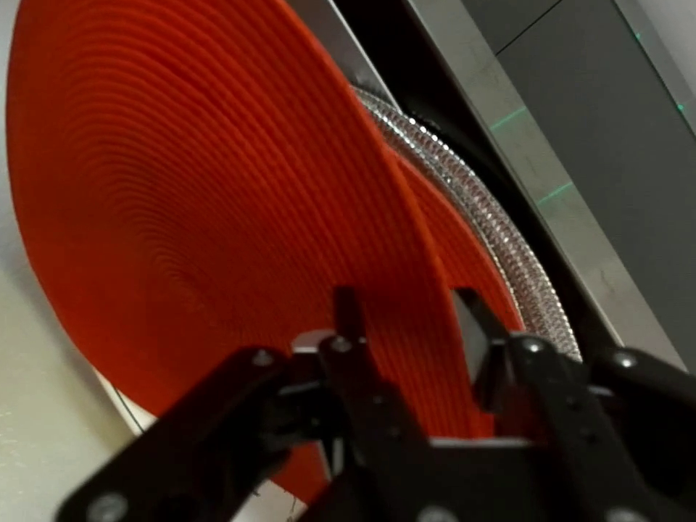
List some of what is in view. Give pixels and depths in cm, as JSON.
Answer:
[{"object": "red mat", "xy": [185, 167], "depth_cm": 18.7}]

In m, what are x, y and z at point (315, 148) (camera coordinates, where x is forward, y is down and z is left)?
(0.152, -0.032, 0.009)

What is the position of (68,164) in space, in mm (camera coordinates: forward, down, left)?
(228, -43, 124)

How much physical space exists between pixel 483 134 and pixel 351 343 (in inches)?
5.00

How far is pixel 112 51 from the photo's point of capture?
176 millimetres

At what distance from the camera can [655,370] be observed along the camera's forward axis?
0.12 m

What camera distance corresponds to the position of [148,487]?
0.08m

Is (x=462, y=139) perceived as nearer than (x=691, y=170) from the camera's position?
Yes

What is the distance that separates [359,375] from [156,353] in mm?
195

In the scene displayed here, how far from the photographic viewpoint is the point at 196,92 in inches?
6.52

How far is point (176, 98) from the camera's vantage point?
17.2cm

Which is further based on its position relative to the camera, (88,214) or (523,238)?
(88,214)

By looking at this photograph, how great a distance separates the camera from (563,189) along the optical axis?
239 mm

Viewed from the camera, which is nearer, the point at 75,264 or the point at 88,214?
the point at 88,214

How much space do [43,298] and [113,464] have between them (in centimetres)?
52.2

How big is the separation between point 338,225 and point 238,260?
0.06 metres

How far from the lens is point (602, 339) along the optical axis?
23.2cm

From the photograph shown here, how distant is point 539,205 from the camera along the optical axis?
0.732 ft
